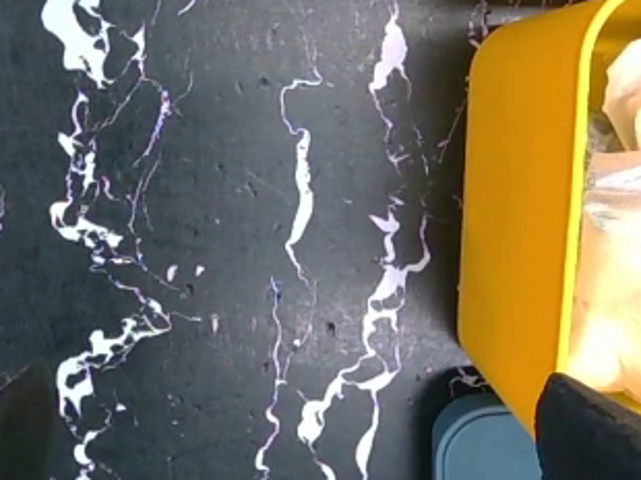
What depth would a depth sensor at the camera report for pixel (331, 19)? 33.3 cm
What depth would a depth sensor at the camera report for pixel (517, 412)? 27.9 cm
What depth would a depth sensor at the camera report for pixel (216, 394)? 35.6 cm
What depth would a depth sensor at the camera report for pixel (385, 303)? 35.8 cm
